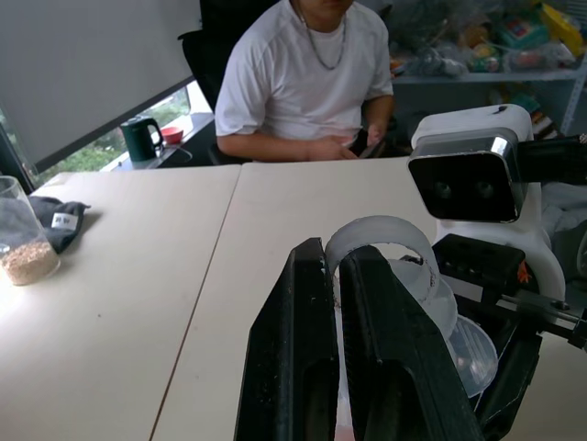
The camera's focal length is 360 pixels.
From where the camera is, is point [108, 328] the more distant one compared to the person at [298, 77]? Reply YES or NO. NO
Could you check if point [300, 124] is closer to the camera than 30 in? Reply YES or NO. NO
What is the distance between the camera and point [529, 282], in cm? 16.8 cm or so.
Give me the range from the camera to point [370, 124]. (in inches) Depth: 44.3 in.
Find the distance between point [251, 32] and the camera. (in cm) Roughly 89.0 cm.
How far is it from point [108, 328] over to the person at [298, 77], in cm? It comes to 77.2 cm.
